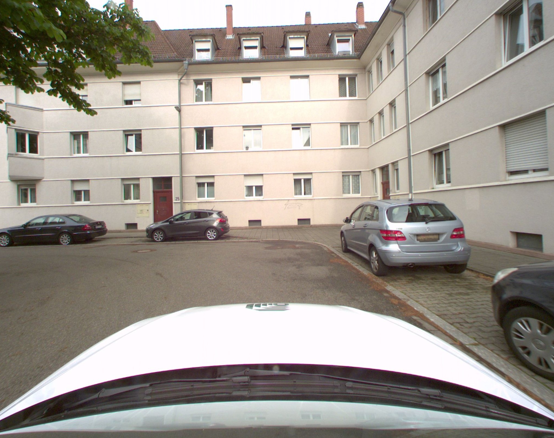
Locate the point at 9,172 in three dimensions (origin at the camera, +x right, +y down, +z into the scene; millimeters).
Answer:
(-15745, -2658, 14600)

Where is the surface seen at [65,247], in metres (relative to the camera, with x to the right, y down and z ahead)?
(-9.16, 1.23, 11.04)

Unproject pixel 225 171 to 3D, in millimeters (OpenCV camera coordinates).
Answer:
(-3234, -2951, 16125)

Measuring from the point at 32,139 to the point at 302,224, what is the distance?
20.3 meters

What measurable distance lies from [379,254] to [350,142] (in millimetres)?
12654

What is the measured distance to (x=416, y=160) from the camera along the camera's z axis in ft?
36.9

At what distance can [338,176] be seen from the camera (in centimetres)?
1642

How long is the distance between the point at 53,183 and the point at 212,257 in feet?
49.1

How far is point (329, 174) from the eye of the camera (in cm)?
1640

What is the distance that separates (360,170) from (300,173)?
145 inches

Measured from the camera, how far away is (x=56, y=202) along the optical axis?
52.0 ft

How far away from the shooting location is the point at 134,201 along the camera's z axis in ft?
53.1

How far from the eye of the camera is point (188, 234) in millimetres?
12230

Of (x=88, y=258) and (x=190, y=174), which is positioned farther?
(x=190, y=174)

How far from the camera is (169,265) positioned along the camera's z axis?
6806mm

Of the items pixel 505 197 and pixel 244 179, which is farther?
pixel 244 179

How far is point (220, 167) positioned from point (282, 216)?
4908mm

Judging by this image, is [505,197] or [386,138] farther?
[386,138]

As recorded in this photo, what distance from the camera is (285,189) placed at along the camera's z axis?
16345 millimetres

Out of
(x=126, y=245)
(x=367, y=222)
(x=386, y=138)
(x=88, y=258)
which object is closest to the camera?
(x=367, y=222)

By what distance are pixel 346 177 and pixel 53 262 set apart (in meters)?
14.7

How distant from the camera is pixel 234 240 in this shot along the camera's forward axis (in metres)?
12.1

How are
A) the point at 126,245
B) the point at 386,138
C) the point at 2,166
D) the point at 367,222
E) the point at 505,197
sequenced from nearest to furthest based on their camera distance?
1. the point at 367,222
2. the point at 505,197
3. the point at 126,245
4. the point at 386,138
5. the point at 2,166
